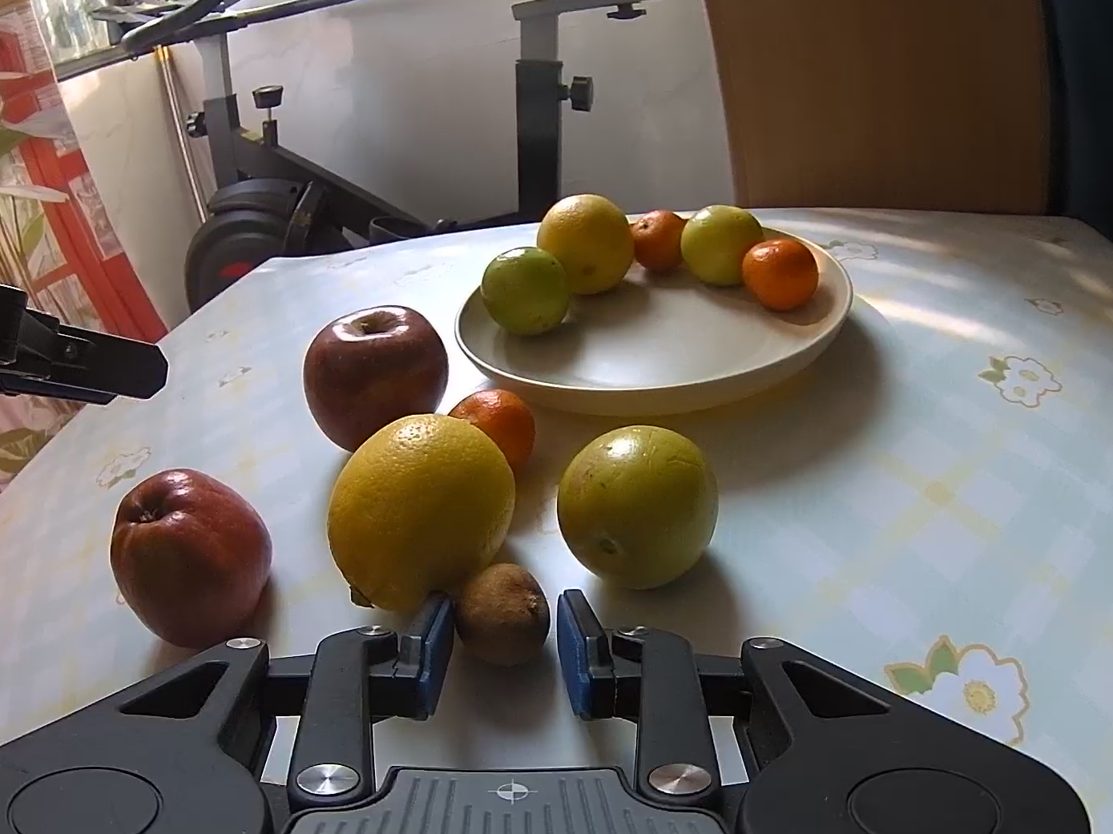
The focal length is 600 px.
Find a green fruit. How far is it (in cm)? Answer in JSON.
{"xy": [637, 505], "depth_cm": 15.1}
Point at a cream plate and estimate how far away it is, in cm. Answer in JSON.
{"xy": [673, 343], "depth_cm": 27.2}
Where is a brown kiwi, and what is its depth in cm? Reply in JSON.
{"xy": [503, 614], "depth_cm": 13.1}
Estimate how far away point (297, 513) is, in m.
0.24
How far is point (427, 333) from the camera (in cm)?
24.6
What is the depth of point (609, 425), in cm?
23.8
